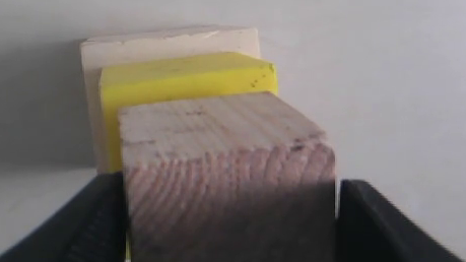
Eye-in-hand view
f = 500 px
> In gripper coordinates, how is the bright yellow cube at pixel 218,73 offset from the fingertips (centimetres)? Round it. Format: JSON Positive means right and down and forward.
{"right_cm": -1, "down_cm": -2, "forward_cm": 6}
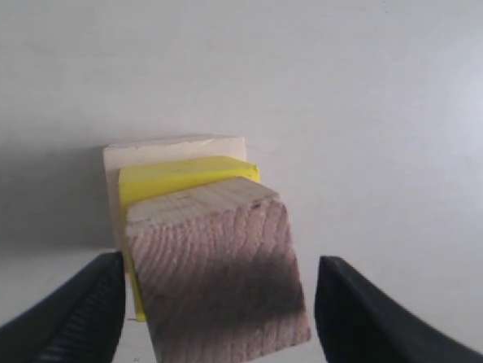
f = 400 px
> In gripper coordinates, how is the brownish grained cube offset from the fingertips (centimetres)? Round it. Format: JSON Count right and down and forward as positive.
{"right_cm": 0, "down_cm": -1, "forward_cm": 0}
